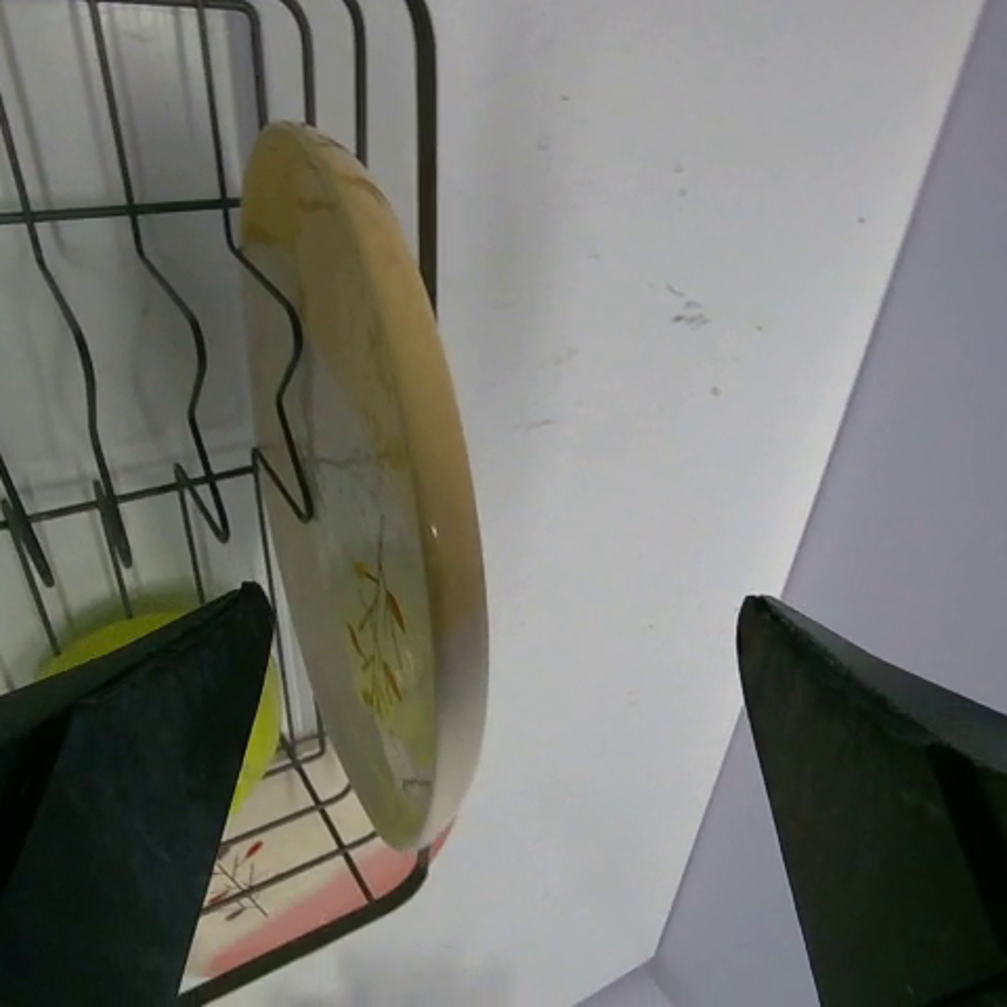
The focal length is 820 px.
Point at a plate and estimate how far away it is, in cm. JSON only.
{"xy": [380, 575], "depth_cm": 20.9}
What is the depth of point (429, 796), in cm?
19.9
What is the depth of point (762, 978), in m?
0.825
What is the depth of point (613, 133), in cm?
37.5
